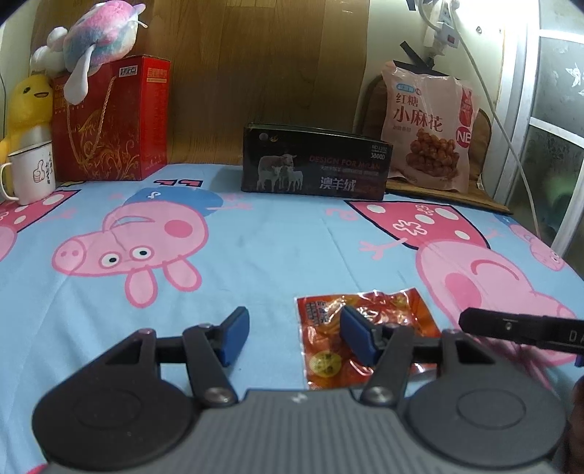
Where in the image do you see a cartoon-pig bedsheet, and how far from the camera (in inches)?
(277, 248), 9.2 inches

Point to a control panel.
Not in this picture

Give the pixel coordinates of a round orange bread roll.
No round orange bread roll in view

